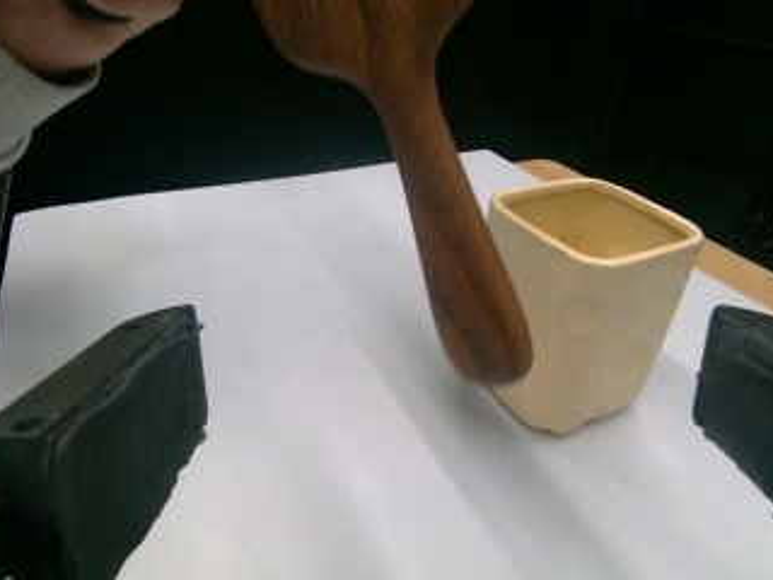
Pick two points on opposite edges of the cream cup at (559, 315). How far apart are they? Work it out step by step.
True size ≈ 13.6 cm
Opposite edges: (518, 420), (612, 184)
Size in pixels = √((612 - 518)² + (420 - 184)²) = 254 px
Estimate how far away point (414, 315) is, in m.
0.361
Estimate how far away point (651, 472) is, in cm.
26.3
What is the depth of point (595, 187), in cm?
28.8
